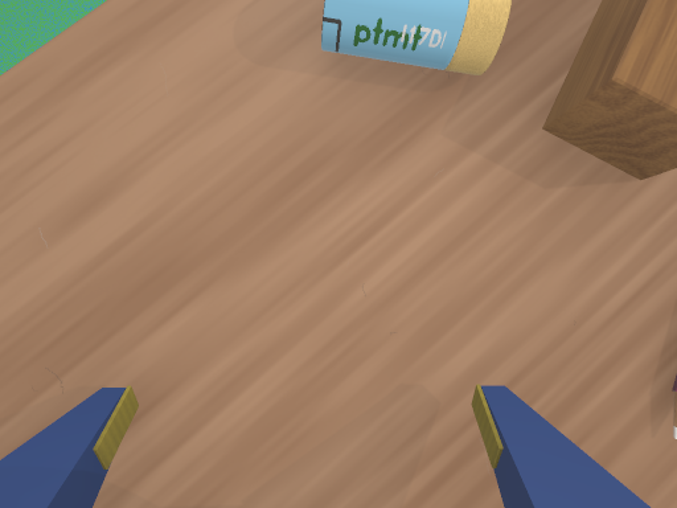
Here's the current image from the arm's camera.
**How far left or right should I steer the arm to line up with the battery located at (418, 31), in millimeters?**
right: 31 millimeters

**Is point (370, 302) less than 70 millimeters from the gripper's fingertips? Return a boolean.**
true

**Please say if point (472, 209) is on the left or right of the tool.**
right

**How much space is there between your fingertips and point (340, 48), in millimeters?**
100 millimeters

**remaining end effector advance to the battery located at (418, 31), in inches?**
2.1 inches

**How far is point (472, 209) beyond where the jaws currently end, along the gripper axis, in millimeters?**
44 millimeters

